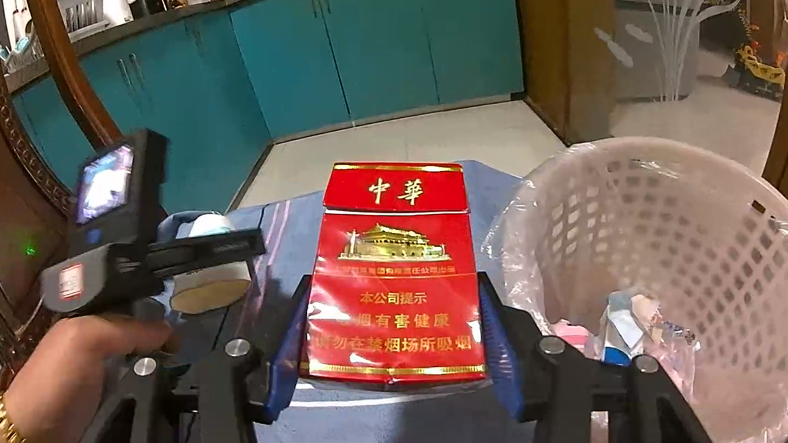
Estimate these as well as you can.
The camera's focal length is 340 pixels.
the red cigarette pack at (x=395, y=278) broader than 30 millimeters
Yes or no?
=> yes
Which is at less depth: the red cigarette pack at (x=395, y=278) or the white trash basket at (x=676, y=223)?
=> The red cigarette pack sits closer.
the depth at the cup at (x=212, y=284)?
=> 24.5 centimeters, roughly.
